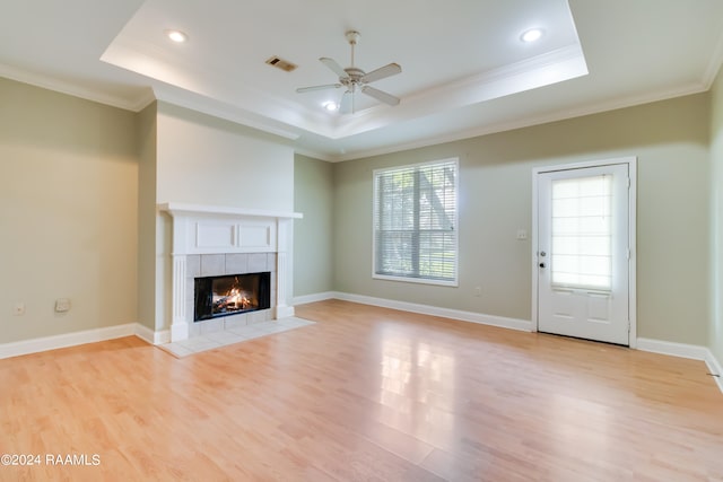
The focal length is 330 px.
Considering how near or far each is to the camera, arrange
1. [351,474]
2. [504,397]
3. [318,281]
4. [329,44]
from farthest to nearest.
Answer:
[318,281]
[329,44]
[504,397]
[351,474]

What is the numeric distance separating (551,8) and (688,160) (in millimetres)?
2264

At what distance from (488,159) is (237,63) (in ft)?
11.3

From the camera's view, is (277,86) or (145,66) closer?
(145,66)

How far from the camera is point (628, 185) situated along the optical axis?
370cm

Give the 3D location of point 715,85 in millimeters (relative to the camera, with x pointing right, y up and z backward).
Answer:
(3300, 1453, -3072)

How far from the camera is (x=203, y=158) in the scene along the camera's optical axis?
13.5 feet

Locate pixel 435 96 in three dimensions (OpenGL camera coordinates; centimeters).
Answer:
(94, 184, -419)

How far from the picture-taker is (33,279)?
341 cm

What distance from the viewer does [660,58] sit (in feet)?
9.57

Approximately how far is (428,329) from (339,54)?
346 cm

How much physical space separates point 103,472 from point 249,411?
31.8 inches

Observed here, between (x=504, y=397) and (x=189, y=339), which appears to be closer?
(x=504, y=397)

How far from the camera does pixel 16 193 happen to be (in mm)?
3314

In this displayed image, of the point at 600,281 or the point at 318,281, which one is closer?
the point at 600,281

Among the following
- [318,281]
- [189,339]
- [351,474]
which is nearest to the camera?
[351,474]

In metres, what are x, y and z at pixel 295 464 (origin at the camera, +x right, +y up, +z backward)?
(-0.35, -1.18, -1.74)

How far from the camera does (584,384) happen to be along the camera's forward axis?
2748 millimetres

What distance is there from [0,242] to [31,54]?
5.92 ft

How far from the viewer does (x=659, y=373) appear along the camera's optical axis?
9.83 ft

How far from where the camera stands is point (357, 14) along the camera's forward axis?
278cm

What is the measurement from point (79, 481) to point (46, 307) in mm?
2744

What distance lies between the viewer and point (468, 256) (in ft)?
16.1
